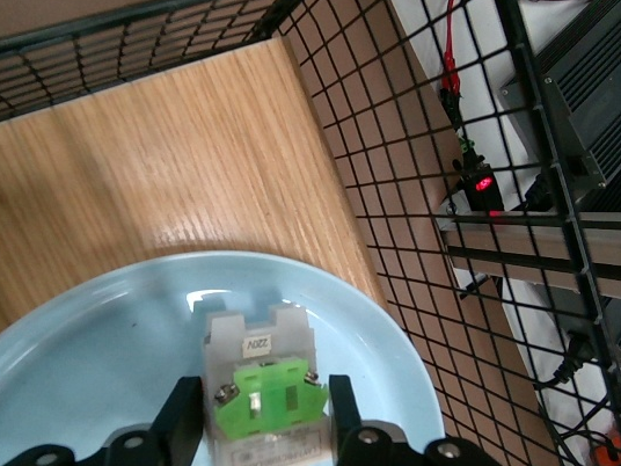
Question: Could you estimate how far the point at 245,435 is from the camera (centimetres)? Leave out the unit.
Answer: 13.8

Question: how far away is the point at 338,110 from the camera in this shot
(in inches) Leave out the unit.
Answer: 13.9

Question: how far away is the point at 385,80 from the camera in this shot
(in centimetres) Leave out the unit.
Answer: 36.3

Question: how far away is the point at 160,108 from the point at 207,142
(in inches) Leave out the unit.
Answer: 0.8

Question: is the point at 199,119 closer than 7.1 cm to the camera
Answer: No

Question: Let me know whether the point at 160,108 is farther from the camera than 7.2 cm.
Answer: Yes

